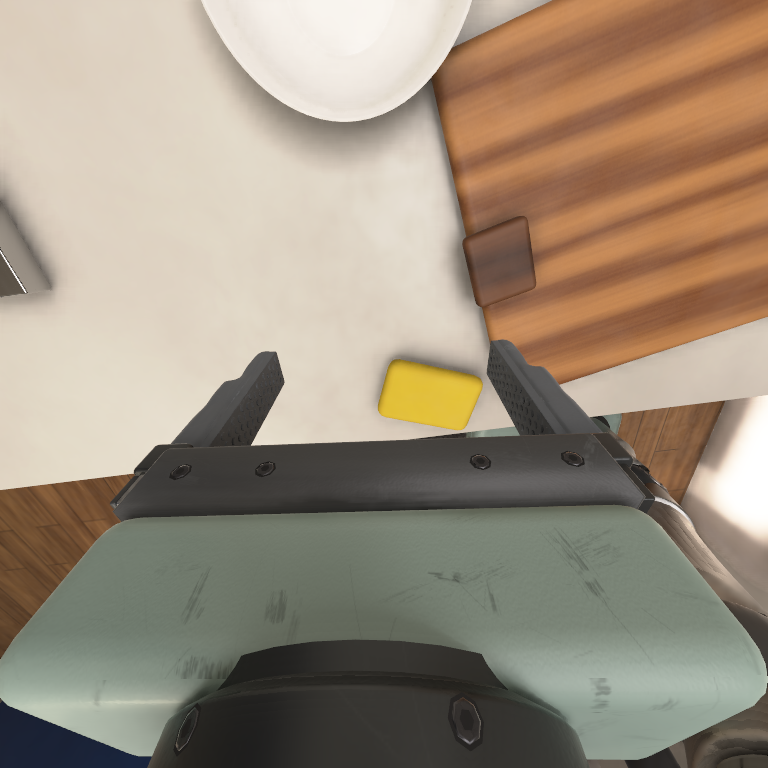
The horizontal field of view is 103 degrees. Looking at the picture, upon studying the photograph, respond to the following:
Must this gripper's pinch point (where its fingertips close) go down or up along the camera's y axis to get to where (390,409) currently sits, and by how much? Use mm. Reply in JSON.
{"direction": "down", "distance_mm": 43}

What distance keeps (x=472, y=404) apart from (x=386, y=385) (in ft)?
0.358

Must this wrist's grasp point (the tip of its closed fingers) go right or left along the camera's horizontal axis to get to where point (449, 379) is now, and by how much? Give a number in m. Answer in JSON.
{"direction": "right", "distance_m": 0.078}

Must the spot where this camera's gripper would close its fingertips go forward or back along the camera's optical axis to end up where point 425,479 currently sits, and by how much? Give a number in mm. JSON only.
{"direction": "back", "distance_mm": 97}

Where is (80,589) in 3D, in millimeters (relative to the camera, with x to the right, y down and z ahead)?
(-51, 34, 51)

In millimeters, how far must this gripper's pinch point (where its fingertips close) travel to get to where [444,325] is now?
212

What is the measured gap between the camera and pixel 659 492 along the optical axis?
450mm

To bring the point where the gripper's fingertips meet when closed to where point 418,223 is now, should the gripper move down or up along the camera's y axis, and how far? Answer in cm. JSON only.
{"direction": "up", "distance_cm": 15.0}

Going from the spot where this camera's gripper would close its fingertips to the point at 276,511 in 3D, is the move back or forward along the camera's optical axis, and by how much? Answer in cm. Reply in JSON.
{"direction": "back", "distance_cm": 10.0}

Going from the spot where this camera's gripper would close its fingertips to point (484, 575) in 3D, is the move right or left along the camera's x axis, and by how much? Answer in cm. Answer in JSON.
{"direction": "right", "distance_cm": 1.7}

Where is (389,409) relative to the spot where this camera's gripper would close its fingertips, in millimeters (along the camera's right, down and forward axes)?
(7, 43, 208)

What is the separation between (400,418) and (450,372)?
3.28 inches

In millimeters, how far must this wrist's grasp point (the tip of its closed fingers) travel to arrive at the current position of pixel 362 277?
195

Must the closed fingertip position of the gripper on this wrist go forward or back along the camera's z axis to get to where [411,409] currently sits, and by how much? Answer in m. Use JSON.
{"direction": "forward", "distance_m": 0.210}

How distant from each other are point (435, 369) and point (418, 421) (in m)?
0.070

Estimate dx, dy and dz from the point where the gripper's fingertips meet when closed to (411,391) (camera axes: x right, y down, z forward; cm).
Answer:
(3.3, 2.1, 19.9)

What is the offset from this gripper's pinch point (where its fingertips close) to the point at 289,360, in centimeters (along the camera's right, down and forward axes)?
(-11.3, -1.7, 20.3)

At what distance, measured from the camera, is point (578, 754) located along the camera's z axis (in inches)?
1.49

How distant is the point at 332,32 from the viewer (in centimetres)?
24.0

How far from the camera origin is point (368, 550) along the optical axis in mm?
53
